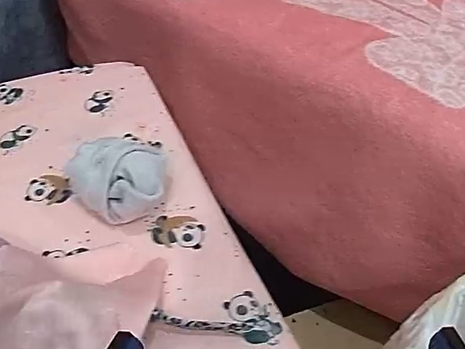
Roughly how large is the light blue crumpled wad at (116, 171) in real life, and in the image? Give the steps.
Actual size ≈ 5.6 cm
Opposite edges: (116, 137), (116, 224)
Apparent size = 224 − 137 = 87 px
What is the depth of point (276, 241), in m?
0.523
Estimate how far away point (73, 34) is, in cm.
61.9
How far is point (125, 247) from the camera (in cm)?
29.8
